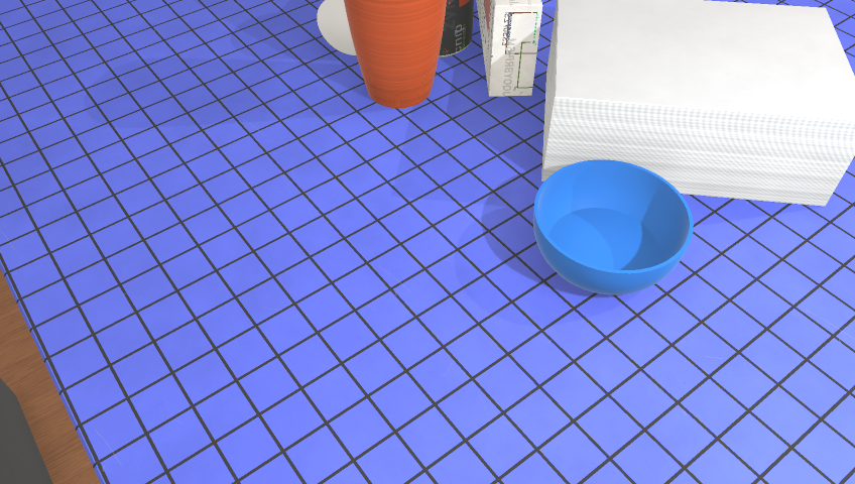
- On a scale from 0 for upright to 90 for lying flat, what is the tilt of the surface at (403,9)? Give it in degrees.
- Roughly 3 degrees
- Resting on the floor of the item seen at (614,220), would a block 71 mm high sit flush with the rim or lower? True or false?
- False
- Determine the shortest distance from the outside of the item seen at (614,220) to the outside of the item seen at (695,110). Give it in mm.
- Roughly 13 mm
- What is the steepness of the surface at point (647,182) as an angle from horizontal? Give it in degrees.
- Roughly 87 degrees
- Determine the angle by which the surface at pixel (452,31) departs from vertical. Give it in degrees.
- Roughly 0 degrees
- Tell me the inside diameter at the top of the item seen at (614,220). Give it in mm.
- Roughly 107 mm
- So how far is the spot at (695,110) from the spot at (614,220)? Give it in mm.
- Roughly 101 mm
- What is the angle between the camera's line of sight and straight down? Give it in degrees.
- Roughly 41 degrees
